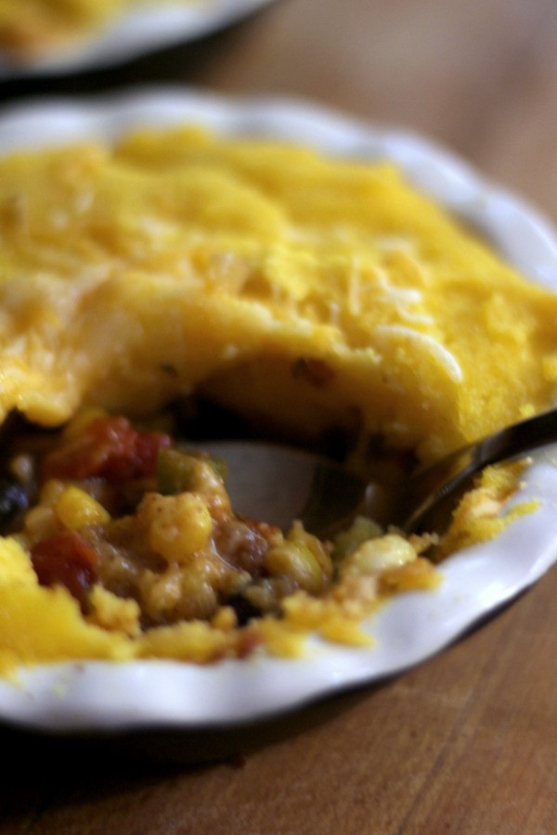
distance camera the diced tomato located at (107,452)
[centimeters] No need to be exact. Write numbers in words.
Twenty-four centimetres.

Under 10 centimetres from the camera, the corn kernel located at (381,554)?
No.

Compute the depth of the spot at pixel (407,580) in camera coordinates. [centimeters] No need to be exact. Write numbers in words.
Twenty-one centimetres.

Which of these is closer to the viewer: the spot at pixel (461,626) or the spot at pixel (138,207)?
The spot at pixel (461,626).

What is the distance between the camera and the spot at pixel (392,591) (centimeters)? No need to be exact. Write numbers in words.
Twenty-one centimetres.

